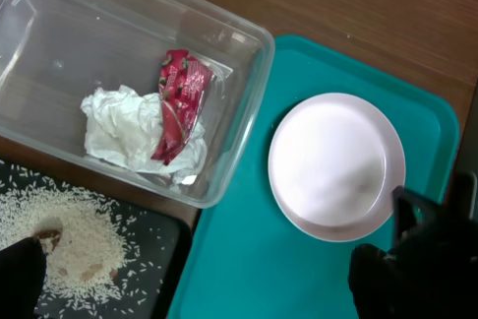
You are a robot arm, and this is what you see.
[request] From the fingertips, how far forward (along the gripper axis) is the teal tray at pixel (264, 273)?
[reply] 21.4 centimetres
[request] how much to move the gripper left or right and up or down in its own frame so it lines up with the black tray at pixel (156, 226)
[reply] left: 5.0 centimetres and down: 18.7 centimetres
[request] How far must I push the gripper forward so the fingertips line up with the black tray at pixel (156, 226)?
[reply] 22.9 centimetres
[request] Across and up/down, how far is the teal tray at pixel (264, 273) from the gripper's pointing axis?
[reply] right: 8.2 centimetres and down: 24.8 centimetres
